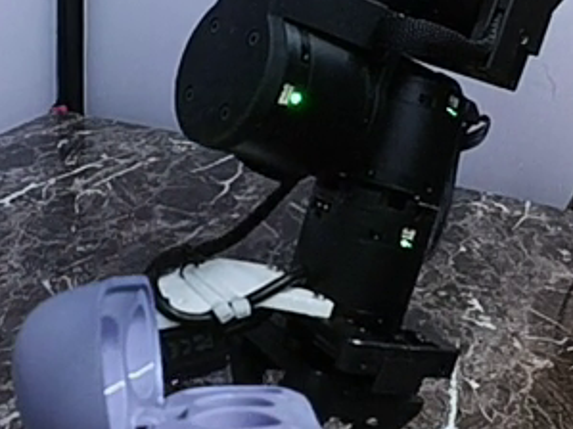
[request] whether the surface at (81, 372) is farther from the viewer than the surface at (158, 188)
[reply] Nope.
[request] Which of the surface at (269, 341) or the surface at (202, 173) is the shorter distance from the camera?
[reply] The surface at (269, 341).
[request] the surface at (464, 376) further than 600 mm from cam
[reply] Nope.
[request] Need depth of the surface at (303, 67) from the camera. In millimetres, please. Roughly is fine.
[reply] 216 mm.
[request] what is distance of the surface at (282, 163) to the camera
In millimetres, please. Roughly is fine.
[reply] 236 mm.
